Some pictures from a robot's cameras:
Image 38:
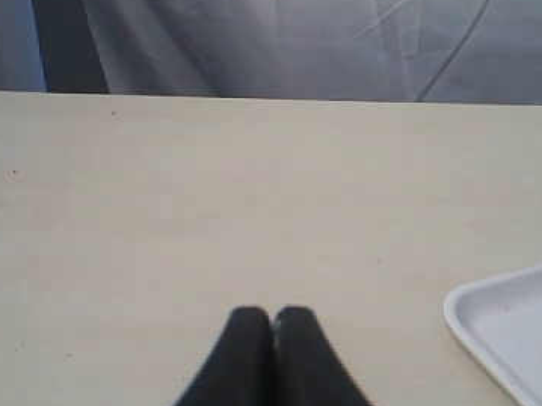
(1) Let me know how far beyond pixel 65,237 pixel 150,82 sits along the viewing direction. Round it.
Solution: 40cm
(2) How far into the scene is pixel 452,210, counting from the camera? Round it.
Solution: 52cm
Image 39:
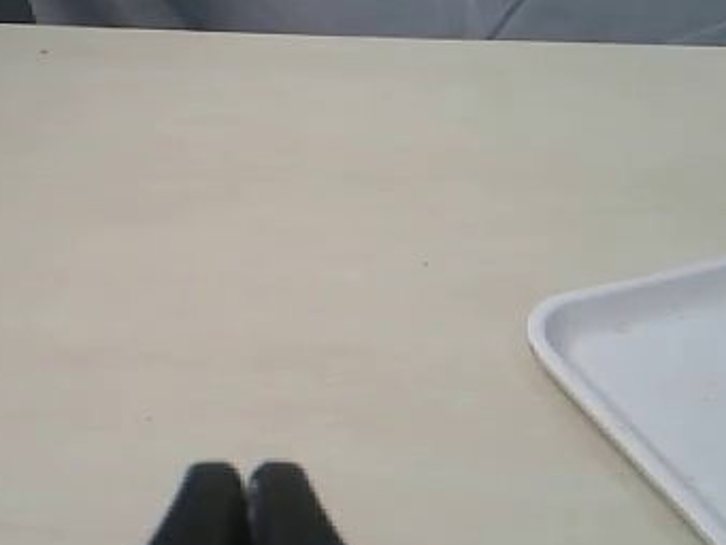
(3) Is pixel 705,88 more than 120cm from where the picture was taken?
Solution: nope
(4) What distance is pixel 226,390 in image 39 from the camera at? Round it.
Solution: 38cm
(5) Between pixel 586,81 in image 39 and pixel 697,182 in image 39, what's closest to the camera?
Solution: pixel 697,182 in image 39
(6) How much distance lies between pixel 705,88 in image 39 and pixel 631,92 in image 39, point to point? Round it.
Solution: 5cm
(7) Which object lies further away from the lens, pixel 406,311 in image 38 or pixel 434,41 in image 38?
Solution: pixel 434,41 in image 38
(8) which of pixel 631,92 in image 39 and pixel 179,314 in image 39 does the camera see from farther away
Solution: pixel 631,92 in image 39
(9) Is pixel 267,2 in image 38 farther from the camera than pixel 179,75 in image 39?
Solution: yep
